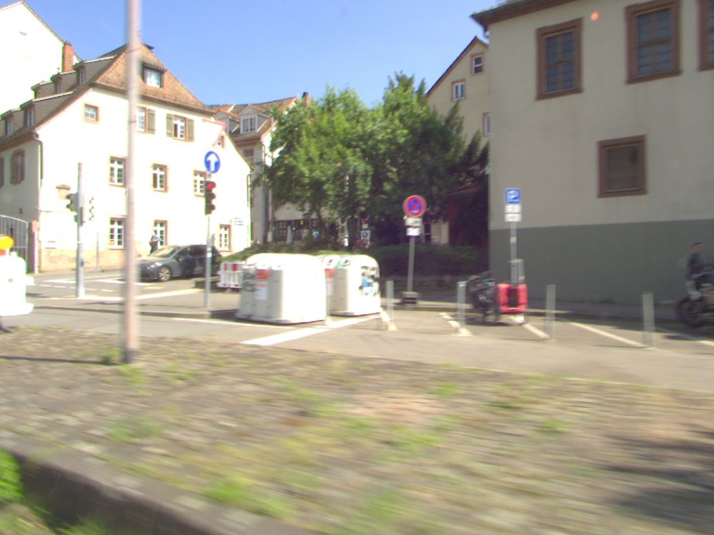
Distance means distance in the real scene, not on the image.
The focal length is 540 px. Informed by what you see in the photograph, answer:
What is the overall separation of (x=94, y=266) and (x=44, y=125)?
7025 mm

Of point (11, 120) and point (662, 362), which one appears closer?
point (662, 362)

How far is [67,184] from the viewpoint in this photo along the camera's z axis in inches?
1109

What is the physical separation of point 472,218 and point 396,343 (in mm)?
12484

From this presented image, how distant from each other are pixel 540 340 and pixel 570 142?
9.24 metres

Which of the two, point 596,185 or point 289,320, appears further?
point 596,185

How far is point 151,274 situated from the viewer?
73.6 ft

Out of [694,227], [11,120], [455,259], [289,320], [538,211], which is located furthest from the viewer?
[11,120]

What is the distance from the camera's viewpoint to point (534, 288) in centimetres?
1779

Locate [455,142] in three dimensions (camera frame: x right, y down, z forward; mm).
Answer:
(3964, -4816, 21329)

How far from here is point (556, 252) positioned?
57.0 ft

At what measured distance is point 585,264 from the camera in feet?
55.0

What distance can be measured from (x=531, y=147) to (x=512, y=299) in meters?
7.29

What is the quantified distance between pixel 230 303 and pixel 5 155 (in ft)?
74.3

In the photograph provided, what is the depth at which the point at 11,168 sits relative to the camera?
30.2 m

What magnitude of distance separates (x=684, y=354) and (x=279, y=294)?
8.02m

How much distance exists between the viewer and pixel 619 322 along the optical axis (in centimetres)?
1324

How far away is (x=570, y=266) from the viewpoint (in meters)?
17.1

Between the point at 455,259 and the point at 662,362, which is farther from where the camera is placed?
the point at 455,259

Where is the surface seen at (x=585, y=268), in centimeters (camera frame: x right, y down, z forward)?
(729, 4, 1677)

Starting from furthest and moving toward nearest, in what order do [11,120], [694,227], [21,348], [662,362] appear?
[11,120], [694,227], [662,362], [21,348]

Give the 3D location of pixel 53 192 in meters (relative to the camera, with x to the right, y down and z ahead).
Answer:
(-14.91, -3.61, 27.74)

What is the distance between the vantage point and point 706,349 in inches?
370
